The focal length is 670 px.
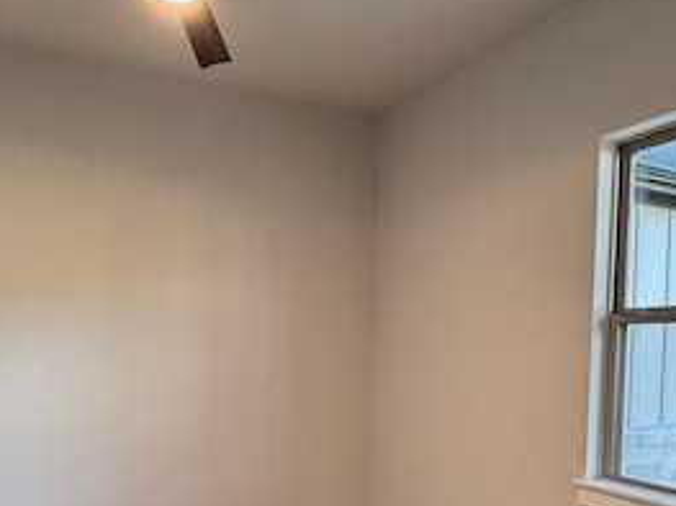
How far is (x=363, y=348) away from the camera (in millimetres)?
4174

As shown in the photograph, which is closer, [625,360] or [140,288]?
[625,360]

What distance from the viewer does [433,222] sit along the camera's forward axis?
3724 millimetres

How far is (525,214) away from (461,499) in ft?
4.75

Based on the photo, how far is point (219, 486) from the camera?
3686mm

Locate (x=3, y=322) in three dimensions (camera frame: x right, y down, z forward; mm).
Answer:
(-1638, 376, 3351)

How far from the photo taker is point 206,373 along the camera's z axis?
376 cm

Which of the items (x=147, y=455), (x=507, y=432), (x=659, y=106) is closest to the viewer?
(x=659, y=106)

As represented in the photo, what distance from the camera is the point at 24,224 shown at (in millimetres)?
3461

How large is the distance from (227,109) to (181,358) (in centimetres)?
141

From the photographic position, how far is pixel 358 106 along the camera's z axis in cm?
426

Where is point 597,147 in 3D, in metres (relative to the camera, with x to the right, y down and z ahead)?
(1.03, -0.38, 2.74)

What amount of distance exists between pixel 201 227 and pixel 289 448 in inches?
54.2

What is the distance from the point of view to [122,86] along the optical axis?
12.4ft

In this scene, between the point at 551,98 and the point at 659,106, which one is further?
the point at 551,98

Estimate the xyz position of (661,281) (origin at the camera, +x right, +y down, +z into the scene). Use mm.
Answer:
(1269, 131, 2594)

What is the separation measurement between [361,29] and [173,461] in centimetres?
239

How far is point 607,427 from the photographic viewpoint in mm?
2607

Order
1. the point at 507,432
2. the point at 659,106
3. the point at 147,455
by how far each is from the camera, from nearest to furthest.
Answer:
the point at 659,106 → the point at 507,432 → the point at 147,455

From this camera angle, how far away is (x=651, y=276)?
8.64 feet

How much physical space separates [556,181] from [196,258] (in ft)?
6.43

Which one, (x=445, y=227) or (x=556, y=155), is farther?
(x=445, y=227)

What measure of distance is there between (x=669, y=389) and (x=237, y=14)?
2.39 m
